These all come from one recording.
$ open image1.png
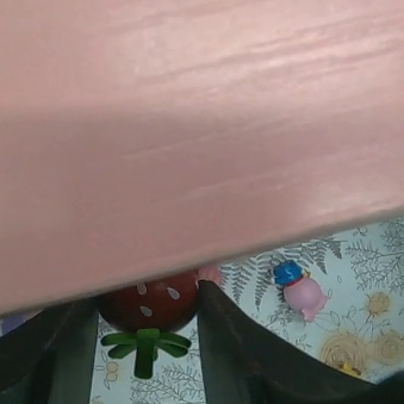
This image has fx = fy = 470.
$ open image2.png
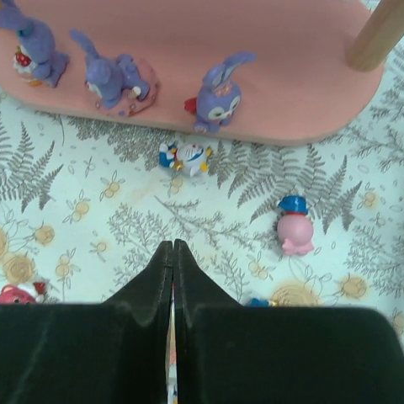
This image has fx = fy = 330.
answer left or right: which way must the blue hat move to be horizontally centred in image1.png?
Left.
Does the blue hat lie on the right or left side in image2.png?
Right.
